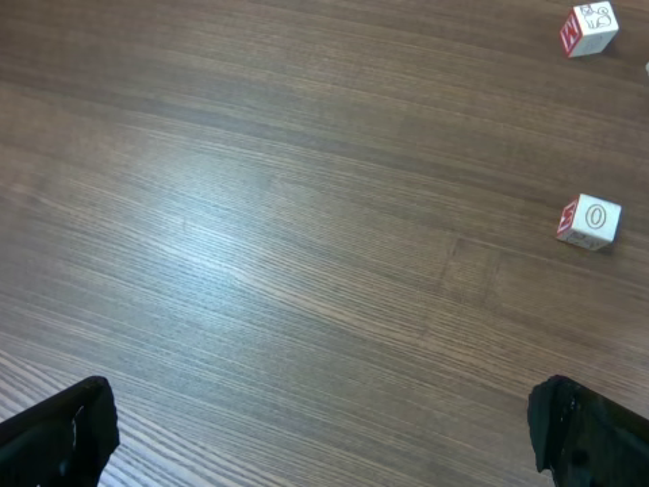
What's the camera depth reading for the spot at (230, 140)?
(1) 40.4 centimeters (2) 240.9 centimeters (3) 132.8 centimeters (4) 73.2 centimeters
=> 1
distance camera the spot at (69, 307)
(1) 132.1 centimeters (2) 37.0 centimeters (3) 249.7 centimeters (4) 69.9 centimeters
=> 2
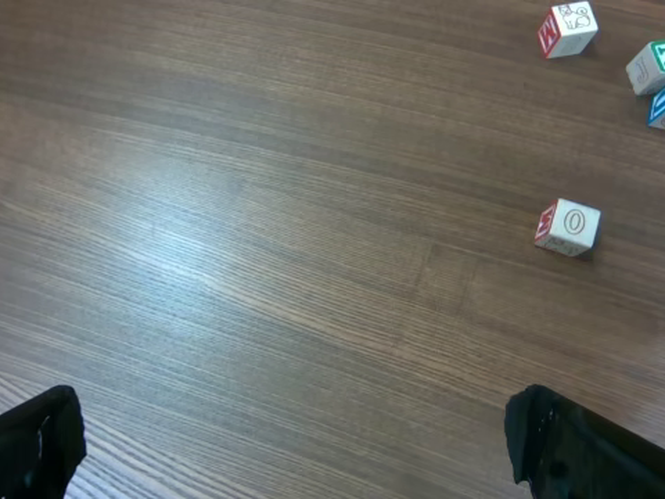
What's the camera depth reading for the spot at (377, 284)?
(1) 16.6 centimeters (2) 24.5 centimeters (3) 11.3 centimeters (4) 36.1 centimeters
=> 4
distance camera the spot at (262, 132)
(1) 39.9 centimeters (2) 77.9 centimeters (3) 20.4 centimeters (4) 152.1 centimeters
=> 1
